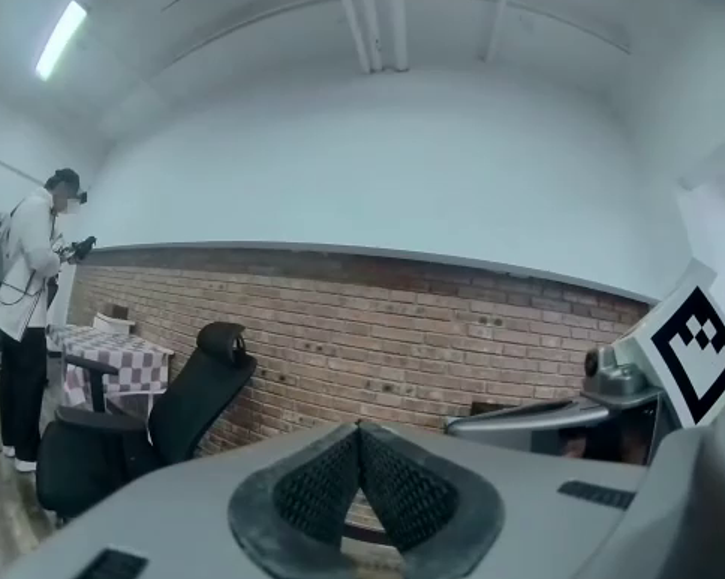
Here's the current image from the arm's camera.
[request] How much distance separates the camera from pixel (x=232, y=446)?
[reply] About 95.5 cm.
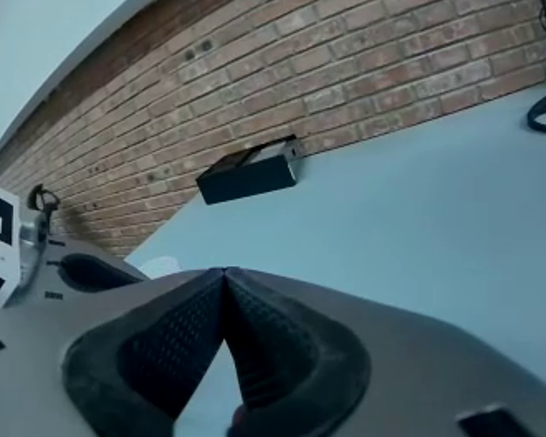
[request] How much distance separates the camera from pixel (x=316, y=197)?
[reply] About 50.0 cm.
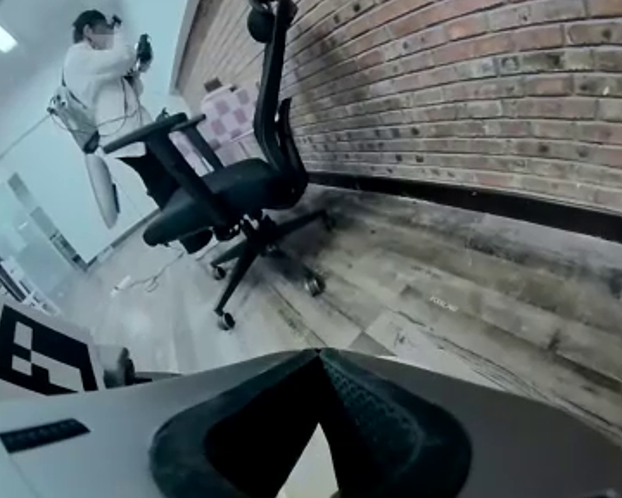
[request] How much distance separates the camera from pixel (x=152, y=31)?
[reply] About 184.4 cm.
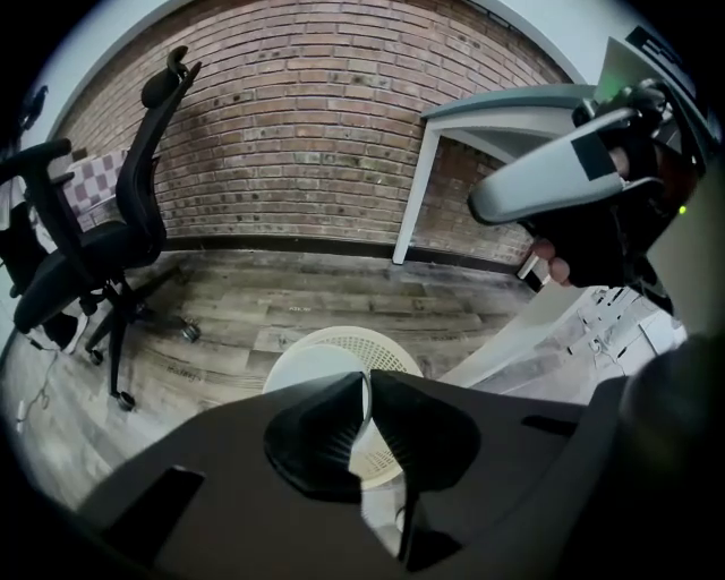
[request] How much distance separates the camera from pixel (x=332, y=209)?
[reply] About 79.4 cm.
